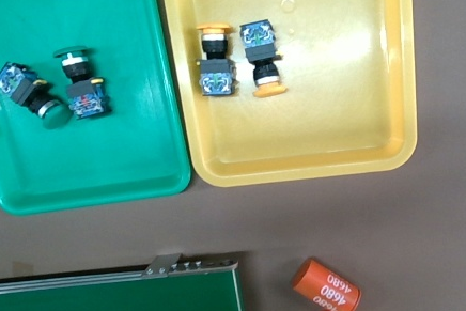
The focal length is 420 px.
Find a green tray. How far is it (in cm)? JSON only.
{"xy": [21, 3], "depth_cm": 47.5}
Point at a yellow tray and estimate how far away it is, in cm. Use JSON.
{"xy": [337, 3], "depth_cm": 46.6}
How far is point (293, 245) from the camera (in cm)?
54.5
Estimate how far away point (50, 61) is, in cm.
49.2
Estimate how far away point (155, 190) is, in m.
0.51
